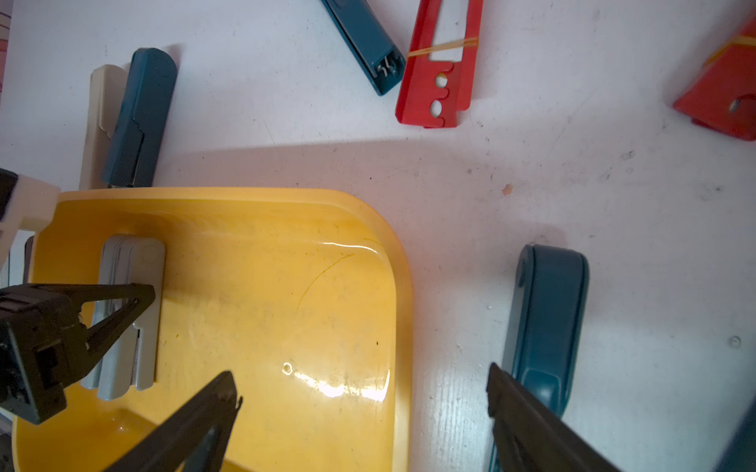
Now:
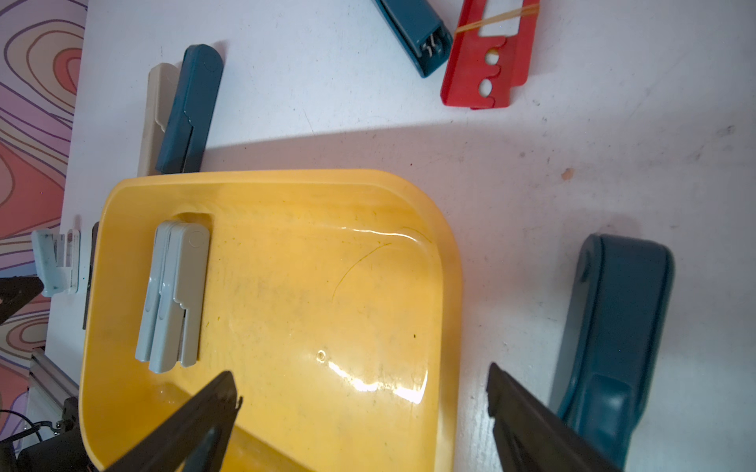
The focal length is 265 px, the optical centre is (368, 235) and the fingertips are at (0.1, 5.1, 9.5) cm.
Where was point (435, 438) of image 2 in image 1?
[394, 439]
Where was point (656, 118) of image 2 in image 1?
[576, 142]
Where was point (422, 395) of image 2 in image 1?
[384, 399]
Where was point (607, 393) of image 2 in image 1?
[540, 385]
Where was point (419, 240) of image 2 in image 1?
[379, 252]
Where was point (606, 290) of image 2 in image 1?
[537, 296]
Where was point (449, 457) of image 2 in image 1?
[410, 456]
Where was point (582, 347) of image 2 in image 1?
[519, 347]
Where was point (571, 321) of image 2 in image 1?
[512, 323]
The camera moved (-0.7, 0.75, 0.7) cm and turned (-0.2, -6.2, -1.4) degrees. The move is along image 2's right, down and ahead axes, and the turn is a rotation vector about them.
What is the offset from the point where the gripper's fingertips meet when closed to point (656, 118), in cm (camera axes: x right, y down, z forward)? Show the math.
In image 1: (576, 142)
Lens distortion: small
With the camera's turn undone = (576, 142) rotated by (0.2, 6.2, 1.4) degrees = (630, 138)
Disparity in x = 630 - 656 = -26 px
Pixels from centre = 630 - 368 = 262 px
Depth = (focal length * move right - pixels from centre * move ahead) / disparity = (265 * (-0.7) - 262 * 0.7) / (-26) = (-185.5 - 183.4) / (-26) = -368.9 / (-26) = 14.2 cm
Right of the camera: about 15.5 cm
Down from the camera: about -5.9 cm
From the fingertips = (right, down, depth) - fingertips = (15.5, -5.9, 14.2) - (0.1, 5.1, 9.5) = (15.4, -11.0, 4.7) cm
Between the fingers? no
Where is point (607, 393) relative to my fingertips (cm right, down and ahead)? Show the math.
In image 1: (540, 385)
Lens distortion: small
With the camera's turn undone = (540, 385) rotated by (0.2, 6.2, 1.4) degrees = (579, 401)
Disparity in x = 579 - 607 = -28 px
Pixels from centre = 579 - 368 = 211 px
Depth = (focal length * move right - pixels from centre * move ahead) / disparity = (265 * (-0.7) - 211 * 0.7) / (-28) = (-185.5 - 147.7) / (-28) = -333.2 / (-28) = 11.9 cm
Right of the camera: about 10.8 cm
Down from the camera: about 6.6 cm
From the fingertips = (right, down, depth) - fingertips = (10.8, 6.6, 11.9) - (0.1, 5.1, 9.5) = (10.7, 1.5, 2.4) cm
Between the fingers? no
